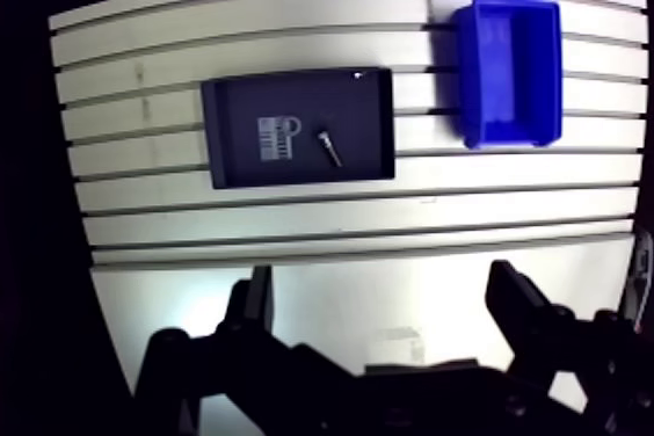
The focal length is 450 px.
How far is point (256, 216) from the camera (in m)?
0.549
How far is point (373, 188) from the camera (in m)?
0.533
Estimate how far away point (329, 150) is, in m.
0.498
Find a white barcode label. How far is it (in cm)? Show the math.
Location: (277, 128)
Endpoints: (279, 116), (279, 159)
Apparent size = 159 - 116 = 43 px
True size ≈ 5.0 cm
Depth = focal length × true size / apparent size = 450 × 5.0 / 43 = 52.3 cm
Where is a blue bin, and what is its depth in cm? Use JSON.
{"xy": [510, 80], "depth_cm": 47.5}
